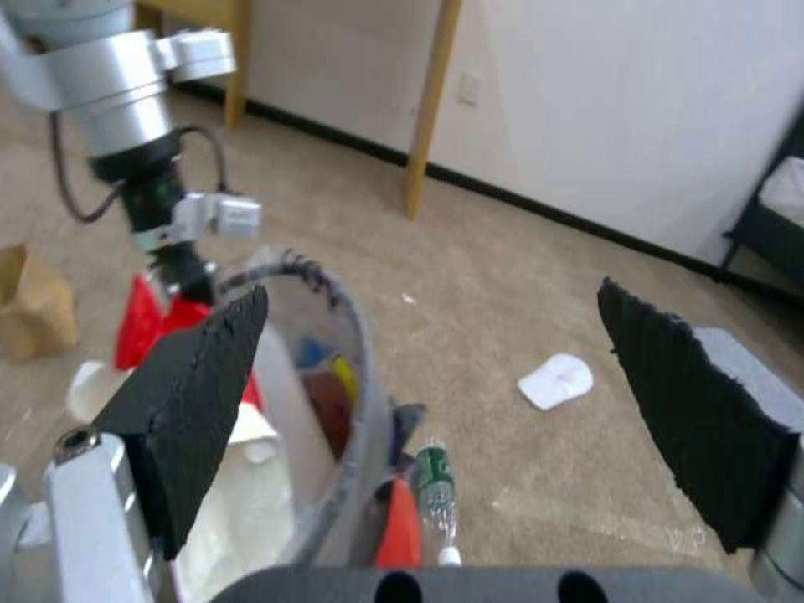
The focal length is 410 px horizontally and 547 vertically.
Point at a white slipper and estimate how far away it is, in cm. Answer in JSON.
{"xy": [562, 379], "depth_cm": 104.3}
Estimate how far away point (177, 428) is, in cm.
7.2
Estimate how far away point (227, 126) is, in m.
1.658
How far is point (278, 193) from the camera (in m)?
1.349
